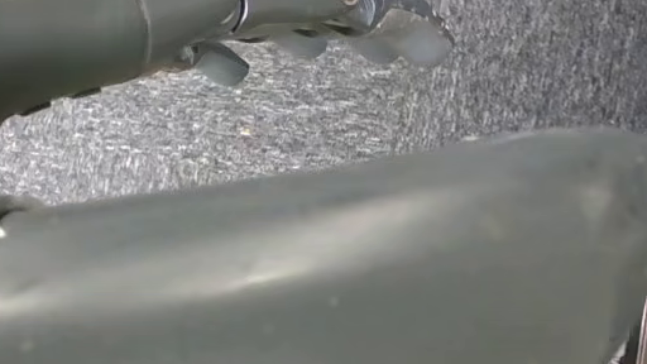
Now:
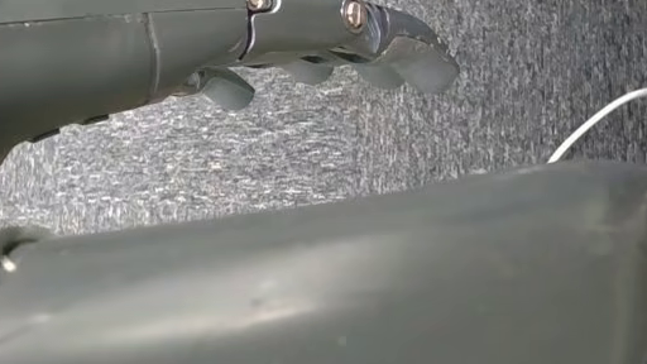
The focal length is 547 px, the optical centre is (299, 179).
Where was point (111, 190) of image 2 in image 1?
[132, 139]
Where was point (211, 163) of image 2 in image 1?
[240, 129]
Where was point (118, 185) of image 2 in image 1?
[139, 135]
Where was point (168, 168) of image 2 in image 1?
[194, 127]
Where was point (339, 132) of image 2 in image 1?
[380, 117]
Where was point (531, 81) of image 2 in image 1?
[593, 96]
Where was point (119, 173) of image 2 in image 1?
[142, 124]
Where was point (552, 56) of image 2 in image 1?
[621, 73]
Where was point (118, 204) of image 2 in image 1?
[137, 157]
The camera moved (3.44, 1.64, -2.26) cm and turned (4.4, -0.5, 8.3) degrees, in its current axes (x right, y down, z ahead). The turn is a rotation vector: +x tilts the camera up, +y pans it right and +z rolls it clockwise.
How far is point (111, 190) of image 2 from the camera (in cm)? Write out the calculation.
In image 1: (132, 139)
Lens distortion: small
Without the rotation = (132, 139) rotated by (-4.4, 0.5, -8.3) degrees = (136, 205)
Disparity in x = 136 − 111 = 25 px
Pixels from centre = 136 − 299 = -163 px
Depth = (focal length × move right − pixels from centre × move ahead) ÷ disparity = (547 × 3.44 − (-163) × (-2.26)) ÷ 25 = (1881.68 − 368.38) ÷ 25 = 1513.3 ÷ 25 = 60.5 cm
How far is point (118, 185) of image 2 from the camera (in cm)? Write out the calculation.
In image 1: (139, 135)
Lens distortion: small
Without the rotation = (139, 135) rotated by (-4.4, 0.5, -8.3) degrees = (143, 200)
Disparity in x = 143 − 118 = 25 px
Pixels from centre = 143 − 299 = -156 px
Depth = (focal length × move right − pixels from centre × move ahead) ÷ disparity = (547 × 3.44 − (-156) × (-2.26)) ÷ 25 = (1881.68 − 352.56) ÷ 25 = 1529.12 ÷ 25 = 61.2 cm
